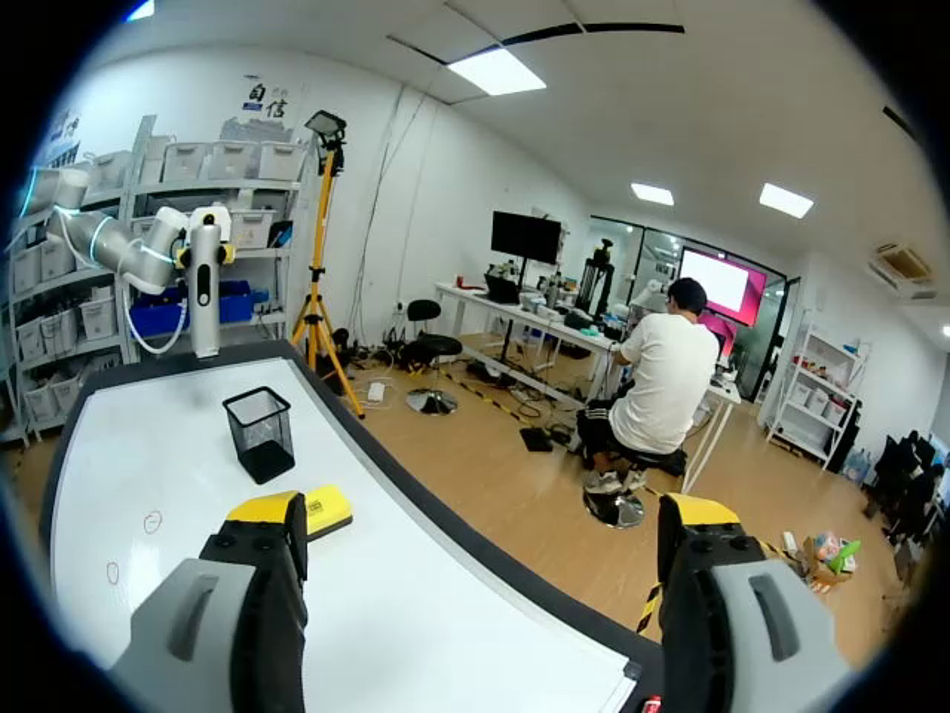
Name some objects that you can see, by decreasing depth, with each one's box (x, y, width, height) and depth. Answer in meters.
- black monitor: [491, 211, 70, 53]; 2.430 m
- black stool: [404, 300, 58, 114]; 2.028 m
- yellow tripod: [291, 149, 74, 270]; 1.687 m
- white storage bin: [230, 211, 45, 39]; 1.269 m
- white storage bin: [258, 141, 46, 40]; 1.229 m
- black mesh pen holder: [223, 386, 72, 98]; 0.298 m
- yellow sponge: [306, 486, 47, 55]; 0.291 m

